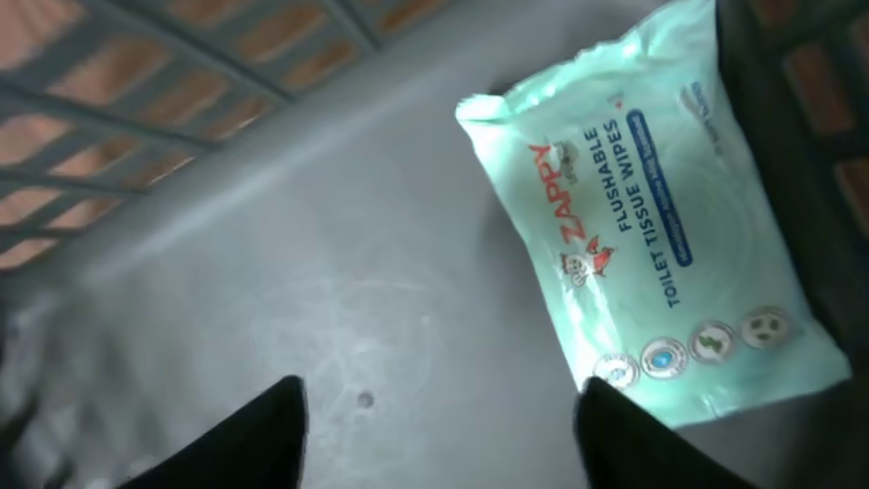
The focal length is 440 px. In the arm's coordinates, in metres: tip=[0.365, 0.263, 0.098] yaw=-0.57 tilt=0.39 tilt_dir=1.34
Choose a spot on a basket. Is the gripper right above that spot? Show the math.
Basket: at (312, 258)
Spot straight below the gripper: (462, 314)
Error right in the image ≈ -0.062 m
Error up in the image ≈ 0.019 m
Image right, in the arm's axes = (cos(yaw), sin(yaw)) = (cos(-0.57), sin(-0.57)) = (0.842, -0.540)
Image up, in the arm's axes = (-sin(yaw), cos(yaw)) = (0.540, 0.842)
Move = error right · image right + error up · image up = -0.062 · (0.842, -0.540) + 0.019 · (0.540, 0.842) = (-0.042, 0.049) m
Target = tip + move = (0.365, 0.263) + (-0.042, 0.049) = (0.323, 0.312) m
Distance to move = √((-0.042)² + 0.049²) = 0.065 m
Lined up (within 0.02 m)? 0.065 ≥ 0.02, so no
